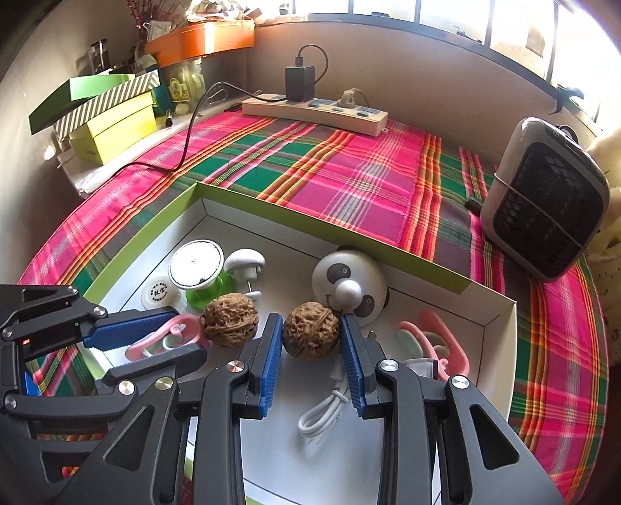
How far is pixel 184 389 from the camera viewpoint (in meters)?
0.067

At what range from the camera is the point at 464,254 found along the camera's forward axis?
0.174 metres

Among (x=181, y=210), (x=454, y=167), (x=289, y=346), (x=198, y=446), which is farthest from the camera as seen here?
(x=454, y=167)

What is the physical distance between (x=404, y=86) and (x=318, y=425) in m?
0.518

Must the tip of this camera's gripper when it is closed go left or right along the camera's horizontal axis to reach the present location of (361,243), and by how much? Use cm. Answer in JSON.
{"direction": "right", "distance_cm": 2.9}

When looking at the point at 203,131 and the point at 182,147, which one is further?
the point at 203,131

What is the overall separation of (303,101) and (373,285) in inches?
14.02

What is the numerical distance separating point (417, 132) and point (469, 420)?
1.425 ft

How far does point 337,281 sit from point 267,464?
0.105m

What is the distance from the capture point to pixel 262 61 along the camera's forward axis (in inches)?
16.65

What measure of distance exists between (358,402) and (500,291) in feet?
0.545

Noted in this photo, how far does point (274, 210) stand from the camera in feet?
0.488

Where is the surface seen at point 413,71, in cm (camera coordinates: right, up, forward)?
(19.8, 35.8, 31.3)

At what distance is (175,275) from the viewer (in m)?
0.115

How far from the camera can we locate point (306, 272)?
156mm

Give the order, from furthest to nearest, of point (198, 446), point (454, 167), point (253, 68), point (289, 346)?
point (253, 68), point (454, 167), point (289, 346), point (198, 446)

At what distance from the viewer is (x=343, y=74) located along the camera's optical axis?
386 millimetres

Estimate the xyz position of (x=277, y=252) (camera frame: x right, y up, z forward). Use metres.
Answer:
(-0.022, 0.006, 0.166)

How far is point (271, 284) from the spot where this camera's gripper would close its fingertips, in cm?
3.9

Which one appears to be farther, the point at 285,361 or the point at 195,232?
the point at 195,232

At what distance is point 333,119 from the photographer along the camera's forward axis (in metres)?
0.318

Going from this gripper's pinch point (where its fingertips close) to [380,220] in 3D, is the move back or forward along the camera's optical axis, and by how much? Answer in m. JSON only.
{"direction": "forward", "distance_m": 0.064}

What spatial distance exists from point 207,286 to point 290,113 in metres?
0.332

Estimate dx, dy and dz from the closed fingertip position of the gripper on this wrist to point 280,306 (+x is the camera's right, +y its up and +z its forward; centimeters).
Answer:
(-1.8, 0.9, 1.2)

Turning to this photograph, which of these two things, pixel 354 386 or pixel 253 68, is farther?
pixel 253 68

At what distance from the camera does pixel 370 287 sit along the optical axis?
125 mm

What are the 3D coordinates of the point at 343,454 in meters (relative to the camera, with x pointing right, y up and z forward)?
(0.018, -0.097, 0.090)
